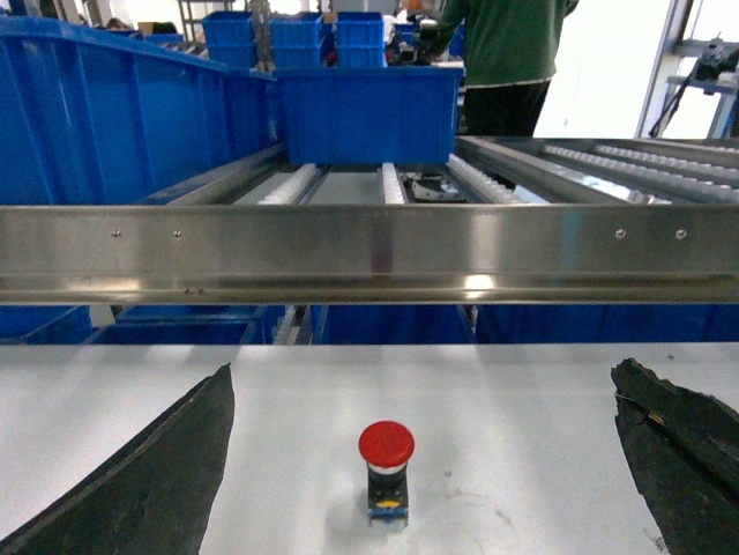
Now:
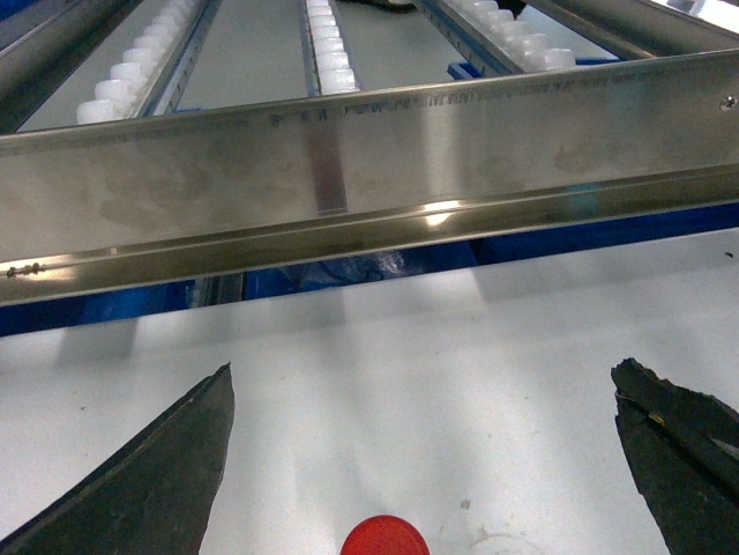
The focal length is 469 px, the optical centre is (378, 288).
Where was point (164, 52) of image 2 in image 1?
[288, 199]
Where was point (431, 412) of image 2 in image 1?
[432, 420]
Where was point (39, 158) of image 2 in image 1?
[239, 217]
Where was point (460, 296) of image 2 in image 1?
[464, 358]
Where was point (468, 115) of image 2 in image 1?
[464, 221]
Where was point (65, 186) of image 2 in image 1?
[245, 233]
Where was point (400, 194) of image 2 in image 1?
[423, 264]
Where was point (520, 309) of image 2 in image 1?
[506, 370]
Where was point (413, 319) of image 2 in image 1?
[428, 368]
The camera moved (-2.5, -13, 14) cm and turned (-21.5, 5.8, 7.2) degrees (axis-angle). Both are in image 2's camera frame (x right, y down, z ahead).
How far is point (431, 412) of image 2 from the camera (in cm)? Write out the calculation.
Match in image 1: (432, 420)
Lens distortion: small
Without the rotation = (432, 420) rotated by (21.5, -5.8, -7.2) degrees = (388, 236)
Disparity in y = 236 − 412 = -176 px
Pixels from centre = 236 − 288 = -52 px
Depth = (focal length × move down − pixels from centre × move ahead) / disparity = (469 × (-13) − (-52) × 14) / (-176) = (-6097 − (-728)) / (-176) = -5369 / (-176) = 30.5 cm
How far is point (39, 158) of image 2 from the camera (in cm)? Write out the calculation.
Match in image 1: (239, 217)
Lens distortion: small
Without the rotation = (239, 217) rotated by (21.5, -5.8, -7.2) degrees = (140, 35)
Disparity in y = 35 − 158 = -123 px
Pixels from centre = 35 − 288 = -253 px
Depth = (focal length × move down − pixels from centre × move ahead) / disparity = (469 × (-13) − (-253) × 14) / (-123) = (-6097 − (-3542)) / (-123) = -2555 / (-123) = 20.8 cm
